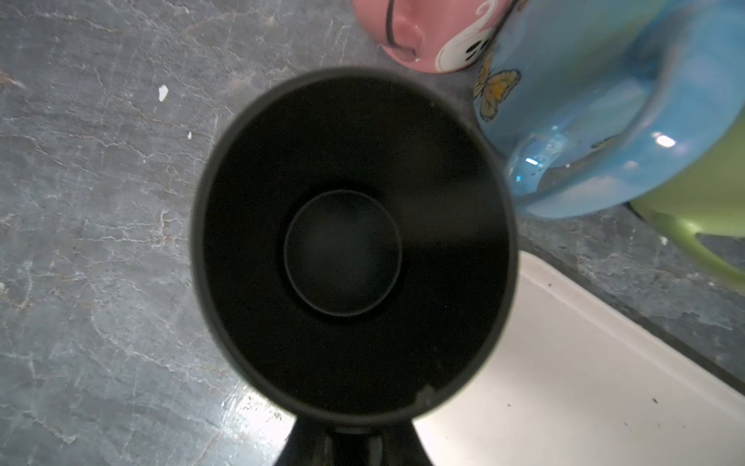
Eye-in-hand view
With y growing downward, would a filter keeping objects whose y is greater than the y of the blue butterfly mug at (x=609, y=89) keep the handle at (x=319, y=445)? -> Yes
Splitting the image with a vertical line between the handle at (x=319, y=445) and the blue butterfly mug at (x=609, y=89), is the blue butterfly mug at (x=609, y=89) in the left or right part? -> Right
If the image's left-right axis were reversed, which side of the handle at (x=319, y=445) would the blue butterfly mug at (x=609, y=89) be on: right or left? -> Left
